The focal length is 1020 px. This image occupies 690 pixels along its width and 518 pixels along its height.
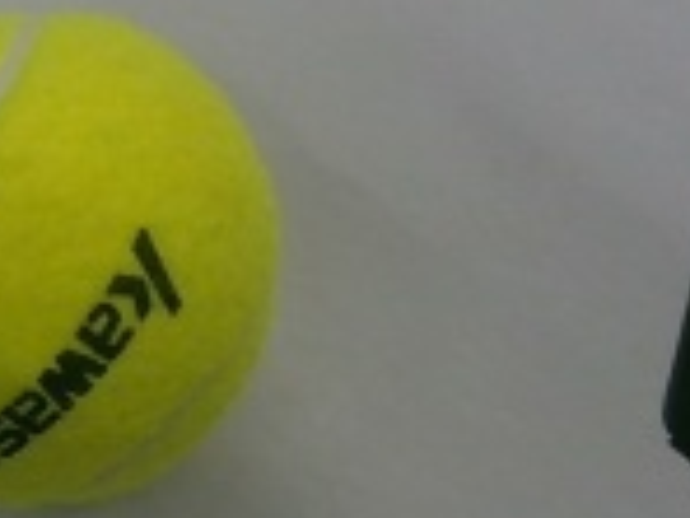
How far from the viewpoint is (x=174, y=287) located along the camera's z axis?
11.2 centimetres

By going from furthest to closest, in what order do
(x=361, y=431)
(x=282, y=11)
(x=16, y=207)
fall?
(x=282, y=11)
(x=361, y=431)
(x=16, y=207)

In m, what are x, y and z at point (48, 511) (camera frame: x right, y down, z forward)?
(-0.046, 0.040, 0.153)

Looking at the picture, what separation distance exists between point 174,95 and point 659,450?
0.356ft

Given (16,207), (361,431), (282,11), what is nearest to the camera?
(16,207)

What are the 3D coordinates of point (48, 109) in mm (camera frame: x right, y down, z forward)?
(-33, -17, 108)

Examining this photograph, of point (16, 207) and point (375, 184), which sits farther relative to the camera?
point (375, 184)

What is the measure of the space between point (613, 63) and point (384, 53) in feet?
0.145

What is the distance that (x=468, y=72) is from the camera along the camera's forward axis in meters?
0.203

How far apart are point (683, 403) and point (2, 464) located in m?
0.070

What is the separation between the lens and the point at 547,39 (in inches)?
8.27

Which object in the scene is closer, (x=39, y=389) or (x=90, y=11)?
(x=39, y=389)

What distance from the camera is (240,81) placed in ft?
0.624

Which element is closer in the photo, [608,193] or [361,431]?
[361,431]

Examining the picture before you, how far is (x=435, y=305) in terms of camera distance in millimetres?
183

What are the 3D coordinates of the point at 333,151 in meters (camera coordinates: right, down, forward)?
(-0.003, -0.020, 0.190)

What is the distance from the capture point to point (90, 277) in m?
0.106

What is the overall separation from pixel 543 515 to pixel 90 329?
0.310 feet

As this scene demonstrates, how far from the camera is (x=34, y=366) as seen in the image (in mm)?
106

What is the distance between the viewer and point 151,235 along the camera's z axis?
0.360 ft

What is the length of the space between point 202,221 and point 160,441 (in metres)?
0.029

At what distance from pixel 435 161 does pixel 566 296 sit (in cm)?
3.3

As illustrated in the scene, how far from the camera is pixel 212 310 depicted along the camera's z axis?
118 millimetres
